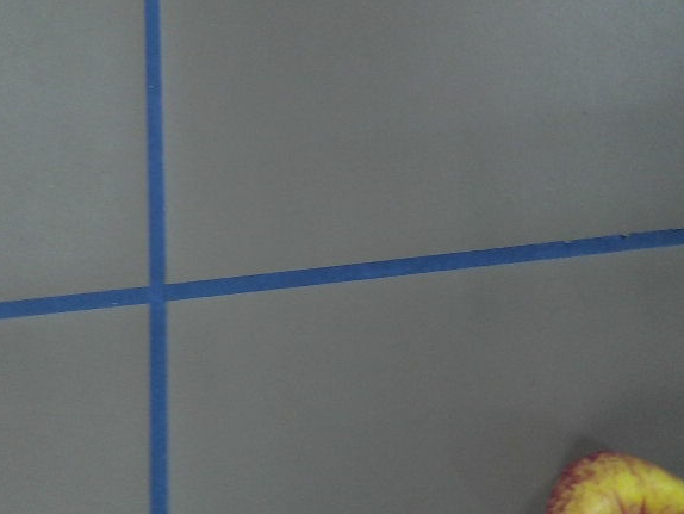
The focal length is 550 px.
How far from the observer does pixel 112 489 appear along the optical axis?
0.957ft

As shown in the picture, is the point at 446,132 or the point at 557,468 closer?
the point at 557,468

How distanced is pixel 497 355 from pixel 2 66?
35.1 cm

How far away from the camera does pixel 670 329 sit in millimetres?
303

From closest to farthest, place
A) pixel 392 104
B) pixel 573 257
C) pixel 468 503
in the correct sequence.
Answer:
pixel 468 503 → pixel 573 257 → pixel 392 104

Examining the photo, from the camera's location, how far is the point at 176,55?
348mm

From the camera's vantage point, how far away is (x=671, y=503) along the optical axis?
9.79 inches

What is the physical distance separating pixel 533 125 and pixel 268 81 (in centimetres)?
16.1

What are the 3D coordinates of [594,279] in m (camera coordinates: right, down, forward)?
(0.140, 0.013, 0.310)

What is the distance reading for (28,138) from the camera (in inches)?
13.32

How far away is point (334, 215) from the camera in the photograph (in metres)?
0.322

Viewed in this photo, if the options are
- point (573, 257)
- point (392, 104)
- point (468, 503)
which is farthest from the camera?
point (392, 104)

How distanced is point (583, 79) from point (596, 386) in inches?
7.13

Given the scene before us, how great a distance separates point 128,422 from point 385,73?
0.826 feet

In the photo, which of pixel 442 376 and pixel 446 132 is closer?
pixel 442 376

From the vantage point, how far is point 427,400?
29.9 cm

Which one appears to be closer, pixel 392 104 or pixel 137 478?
pixel 137 478

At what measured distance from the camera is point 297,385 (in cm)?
30.2

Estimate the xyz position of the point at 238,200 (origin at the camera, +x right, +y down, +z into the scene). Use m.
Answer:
(-0.061, -0.033, 0.326)

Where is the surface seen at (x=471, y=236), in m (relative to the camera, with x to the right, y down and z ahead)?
(0.074, -0.012, 0.318)

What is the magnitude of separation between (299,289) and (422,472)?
0.119 meters

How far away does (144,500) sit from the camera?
0.290 meters

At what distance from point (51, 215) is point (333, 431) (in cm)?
20.8
